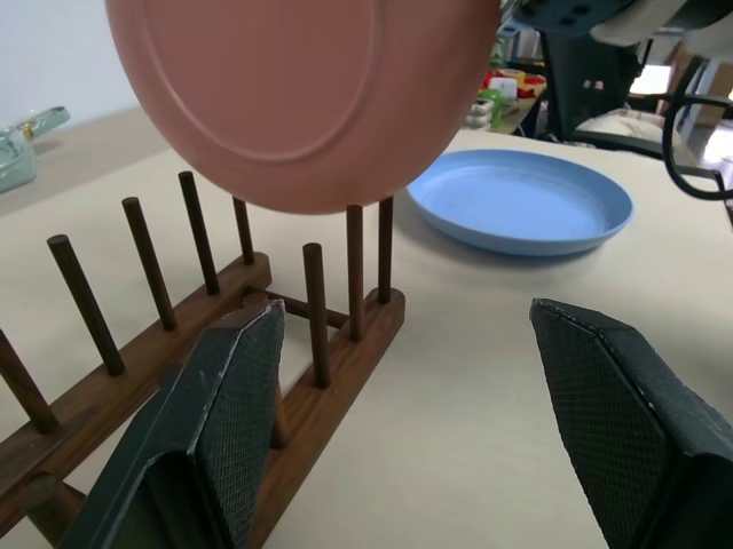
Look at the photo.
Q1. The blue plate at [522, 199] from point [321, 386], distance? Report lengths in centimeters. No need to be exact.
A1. 30

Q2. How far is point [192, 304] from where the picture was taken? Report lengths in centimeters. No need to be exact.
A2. 27

